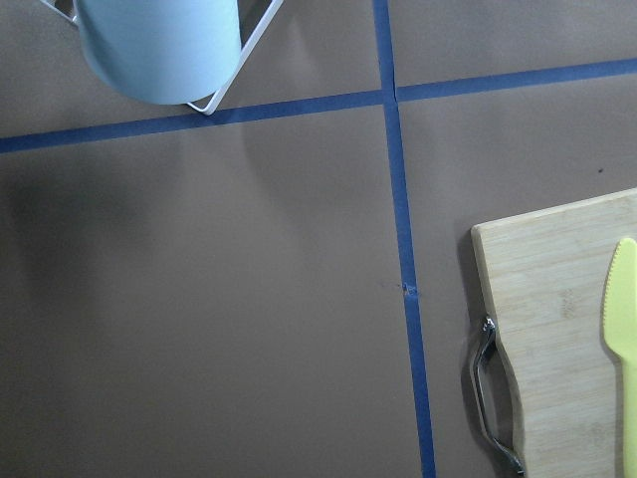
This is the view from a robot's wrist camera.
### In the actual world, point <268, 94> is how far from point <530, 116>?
Around 17.6 centimetres.

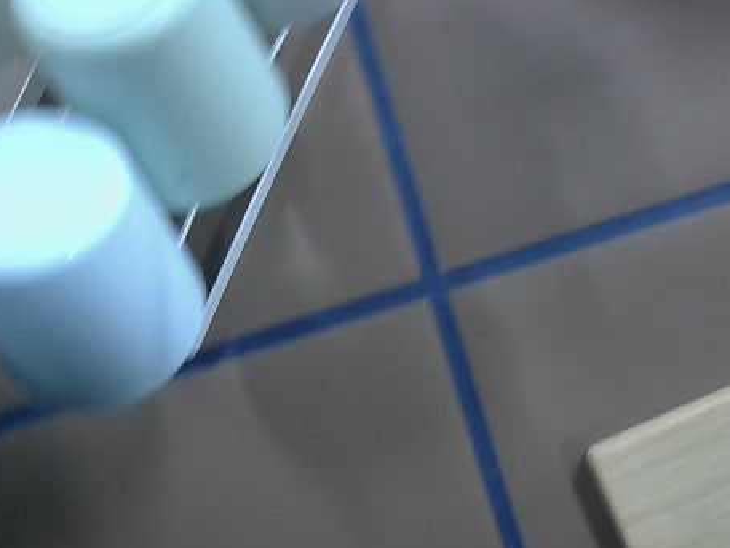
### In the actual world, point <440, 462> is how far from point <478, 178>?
Around 13.6 centimetres.

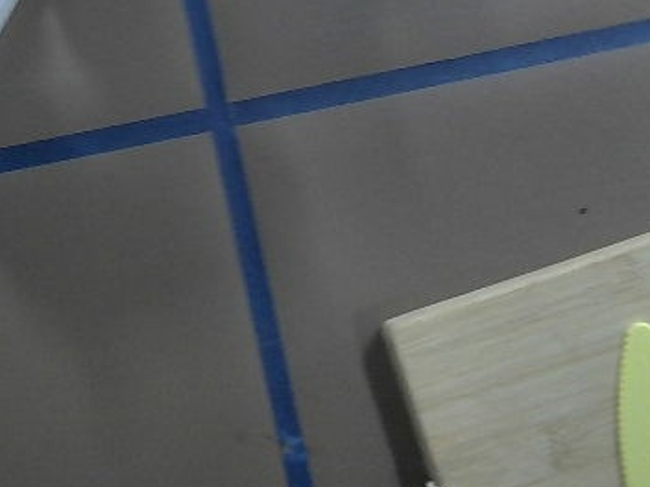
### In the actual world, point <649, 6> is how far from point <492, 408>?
Around 17.7 centimetres.

